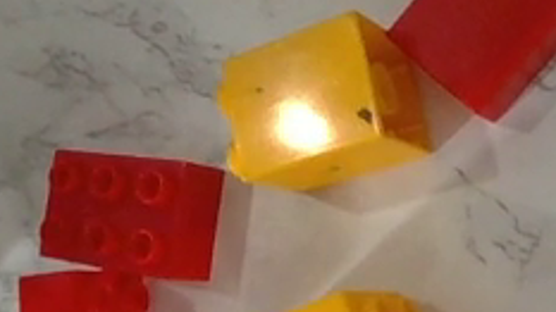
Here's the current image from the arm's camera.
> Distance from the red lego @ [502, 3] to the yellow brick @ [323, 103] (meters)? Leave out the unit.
0.048
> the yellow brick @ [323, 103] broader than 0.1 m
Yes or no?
No.
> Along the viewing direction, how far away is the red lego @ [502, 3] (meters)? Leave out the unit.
0.218
